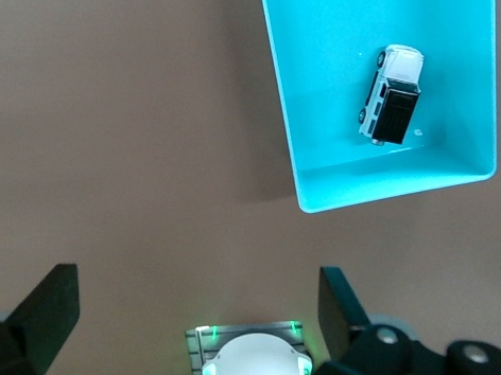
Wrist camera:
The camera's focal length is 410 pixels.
Along the gripper's pointing direction, how far is the fingertip plane from the toy at (386, 113)? Answer: 35.9 cm
Left/right offset of the toy at (386, 113) with respect to the end effector? Answer: 21.3 cm right
From the camera's perspective on the wrist, up or down to point at the toy at (386, 113)? Answer: up
